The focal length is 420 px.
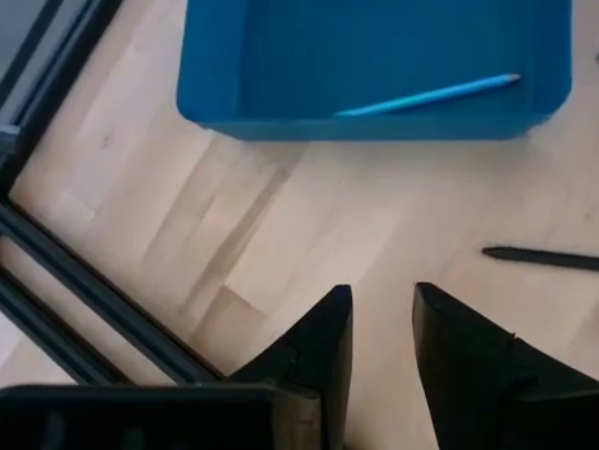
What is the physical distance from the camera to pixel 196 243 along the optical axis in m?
0.36

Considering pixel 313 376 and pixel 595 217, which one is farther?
pixel 595 217

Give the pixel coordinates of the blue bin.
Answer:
(370,119)

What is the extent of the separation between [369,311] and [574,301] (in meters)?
0.14

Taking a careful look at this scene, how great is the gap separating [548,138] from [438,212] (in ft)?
0.31

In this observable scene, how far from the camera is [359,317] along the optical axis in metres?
0.31

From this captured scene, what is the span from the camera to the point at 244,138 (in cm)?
34.8

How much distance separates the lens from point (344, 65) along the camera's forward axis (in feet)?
1.12

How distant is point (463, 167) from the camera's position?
0.30 meters

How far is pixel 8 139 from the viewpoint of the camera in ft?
1.35

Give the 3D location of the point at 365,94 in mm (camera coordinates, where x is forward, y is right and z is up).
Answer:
(333, 53, 104)

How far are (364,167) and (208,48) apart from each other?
0.15 meters

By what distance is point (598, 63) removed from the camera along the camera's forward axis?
283 mm

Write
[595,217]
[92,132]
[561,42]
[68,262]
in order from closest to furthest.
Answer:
[561,42] → [595,217] → [68,262] → [92,132]

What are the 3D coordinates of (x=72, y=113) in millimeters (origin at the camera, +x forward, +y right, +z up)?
(421, -216, 106)

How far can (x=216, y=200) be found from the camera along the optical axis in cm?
36.4

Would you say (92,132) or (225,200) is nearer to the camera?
(225,200)

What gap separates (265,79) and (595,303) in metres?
0.30
